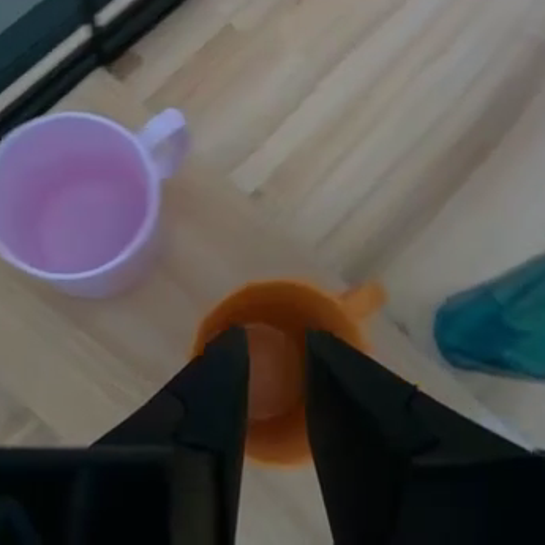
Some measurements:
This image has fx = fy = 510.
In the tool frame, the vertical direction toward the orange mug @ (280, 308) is down.
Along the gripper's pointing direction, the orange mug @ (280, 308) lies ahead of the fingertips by 15.8 cm.
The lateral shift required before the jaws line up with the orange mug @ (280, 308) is 1.5 cm right.
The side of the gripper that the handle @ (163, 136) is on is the left.
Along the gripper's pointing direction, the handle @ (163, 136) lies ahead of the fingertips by 18.3 cm.
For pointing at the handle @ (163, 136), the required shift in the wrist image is up.
